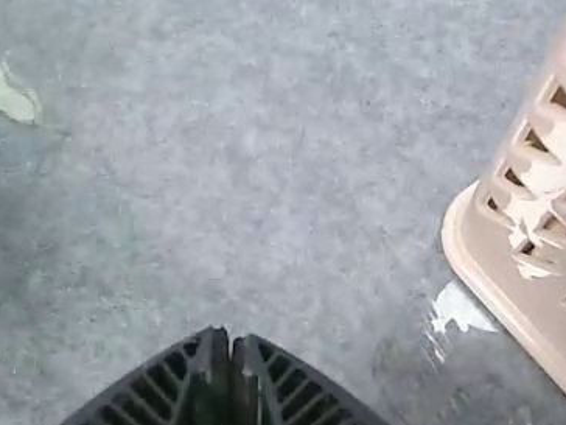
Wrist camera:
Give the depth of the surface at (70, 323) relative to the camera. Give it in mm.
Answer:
202mm.
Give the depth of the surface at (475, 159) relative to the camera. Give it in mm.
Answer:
225mm.
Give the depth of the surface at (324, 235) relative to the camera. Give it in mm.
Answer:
214mm.
